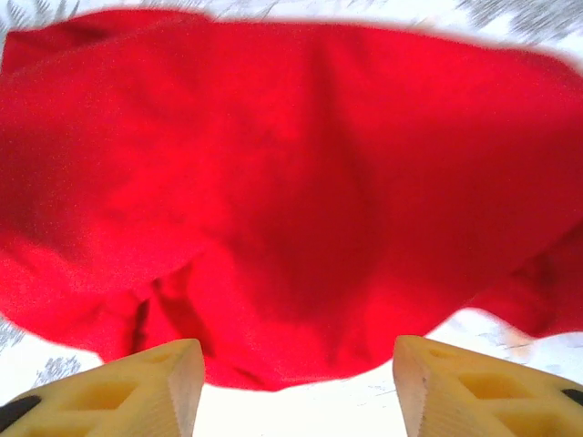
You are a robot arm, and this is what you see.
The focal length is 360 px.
* **distance from point (472, 265) to point (184, 99) (m):** 0.18
* **lens-to-point (166, 30) distance (m):** 0.22
* **range point (510, 19) to point (147, 266) (m):** 0.26
* **camera range to point (472, 265) (m):** 0.17
* **camera depth of point (510, 19) (m):** 0.21
* **camera depth of point (184, 99) (m):** 0.20
* **point (227, 216) camera range (m):** 0.19
* **point (147, 266) z distance from camera (m):** 0.19
